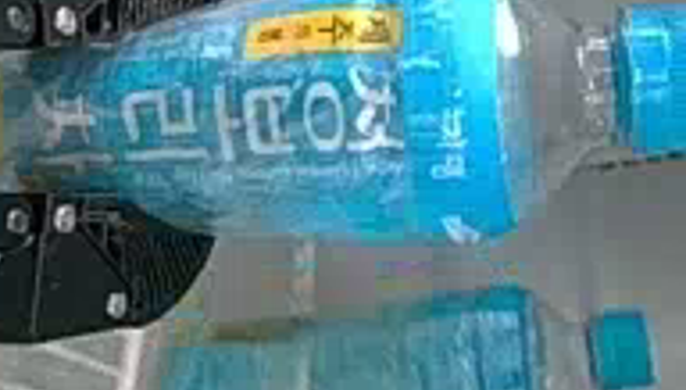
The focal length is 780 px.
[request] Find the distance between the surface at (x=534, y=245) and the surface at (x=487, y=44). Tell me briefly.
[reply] Estimated: 0.38 meters.
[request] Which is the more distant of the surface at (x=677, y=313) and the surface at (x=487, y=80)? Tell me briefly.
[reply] Farther: the surface at (x=677, y=313)
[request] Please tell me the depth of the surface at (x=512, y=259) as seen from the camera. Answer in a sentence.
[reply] I'd estimate 0.49 meters.
